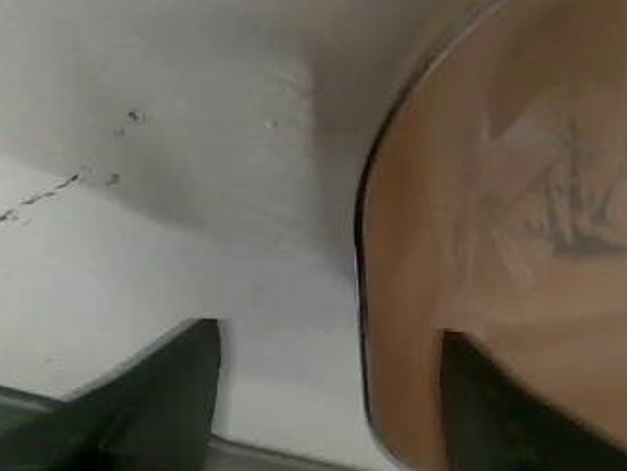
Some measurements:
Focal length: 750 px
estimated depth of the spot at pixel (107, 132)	141 mm
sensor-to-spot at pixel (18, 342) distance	179 mm
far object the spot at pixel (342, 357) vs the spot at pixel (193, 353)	The spot at pixel (342, 357)
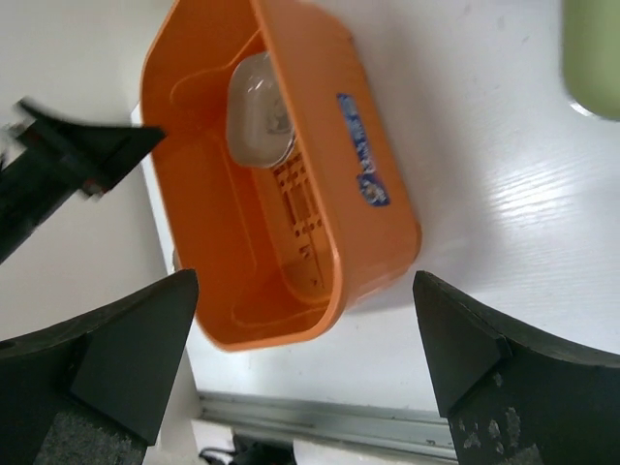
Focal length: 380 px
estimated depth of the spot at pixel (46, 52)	668 mm
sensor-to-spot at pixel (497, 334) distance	84 mm
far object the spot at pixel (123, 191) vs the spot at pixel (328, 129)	The spot at pixel (123, 191)
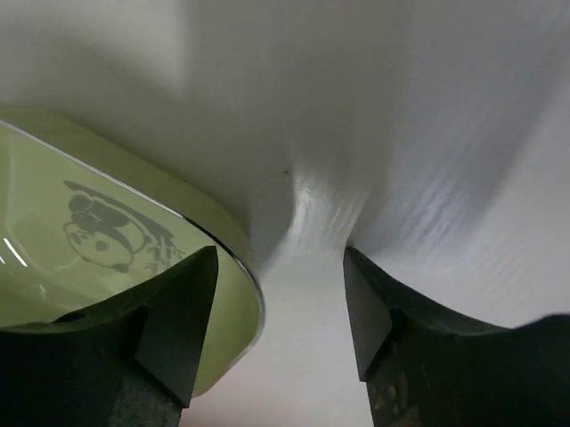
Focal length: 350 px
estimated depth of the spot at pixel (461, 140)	115 mm
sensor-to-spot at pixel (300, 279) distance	163 mm
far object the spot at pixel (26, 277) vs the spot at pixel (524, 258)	The spot at pixel (26, 277)
